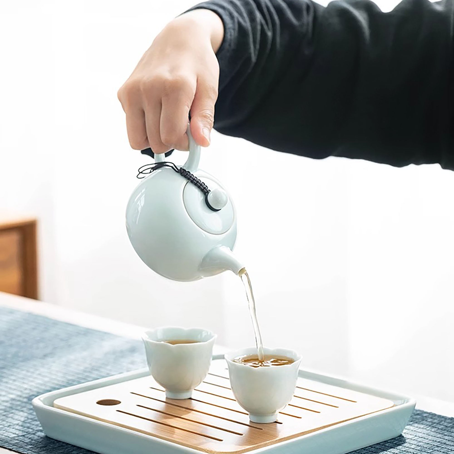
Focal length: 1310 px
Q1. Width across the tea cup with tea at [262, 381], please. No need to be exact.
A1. About 6 centimetres across.

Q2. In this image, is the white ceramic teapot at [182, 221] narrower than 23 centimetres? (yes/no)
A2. yes

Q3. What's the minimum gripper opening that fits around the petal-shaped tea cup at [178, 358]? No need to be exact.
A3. Around 6 centimetres, I'd say.

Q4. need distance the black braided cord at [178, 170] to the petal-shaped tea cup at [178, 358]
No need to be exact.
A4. Around 16 centimetres, point to point.

